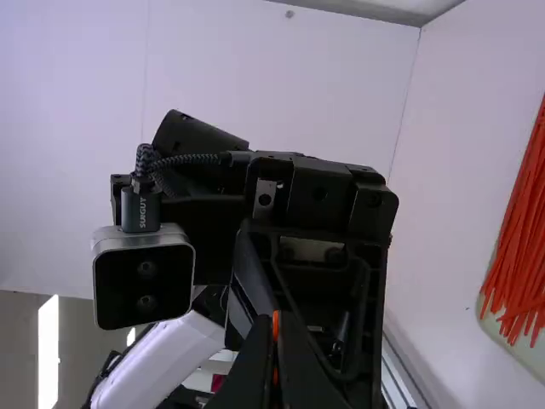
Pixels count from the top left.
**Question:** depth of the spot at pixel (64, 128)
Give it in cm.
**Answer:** 76.8

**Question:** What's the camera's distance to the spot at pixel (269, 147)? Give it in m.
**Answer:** 0.802

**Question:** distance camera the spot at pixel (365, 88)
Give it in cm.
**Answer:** 77.9

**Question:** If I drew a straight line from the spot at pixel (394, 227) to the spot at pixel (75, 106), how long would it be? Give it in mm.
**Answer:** 785

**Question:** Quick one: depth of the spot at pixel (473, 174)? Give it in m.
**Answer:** 0.516

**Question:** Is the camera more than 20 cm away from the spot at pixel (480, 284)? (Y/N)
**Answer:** Y.

